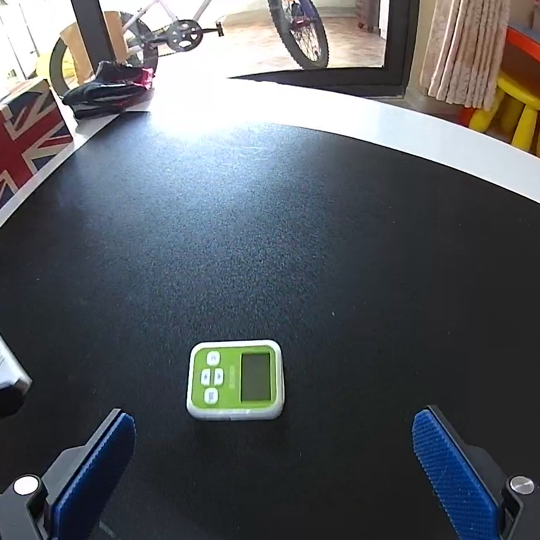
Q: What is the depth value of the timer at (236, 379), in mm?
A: The depth is 171 mm.
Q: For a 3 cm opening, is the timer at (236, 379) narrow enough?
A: no
